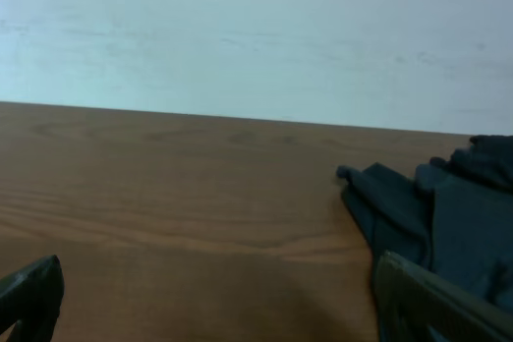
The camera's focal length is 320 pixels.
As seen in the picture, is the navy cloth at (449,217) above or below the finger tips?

above

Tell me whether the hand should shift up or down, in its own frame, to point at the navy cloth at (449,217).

down

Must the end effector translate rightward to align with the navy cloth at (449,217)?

yep

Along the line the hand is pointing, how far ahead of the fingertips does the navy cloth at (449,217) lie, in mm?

193 mm

